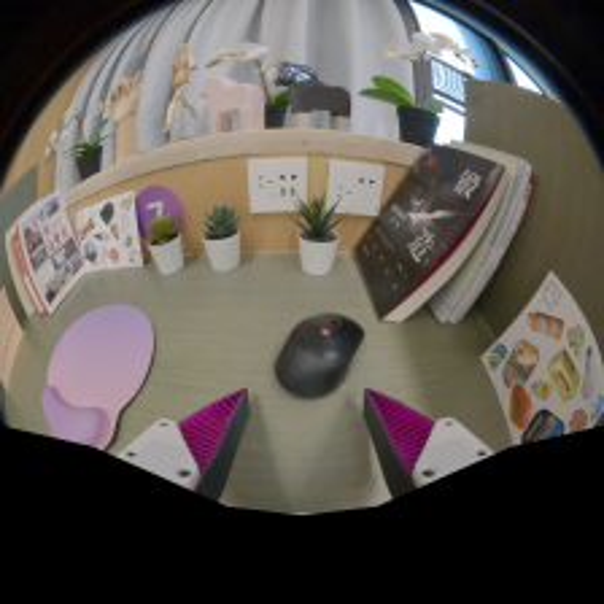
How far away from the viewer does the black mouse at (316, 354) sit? 19.9 cm.
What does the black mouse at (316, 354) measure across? 5.5 cm.
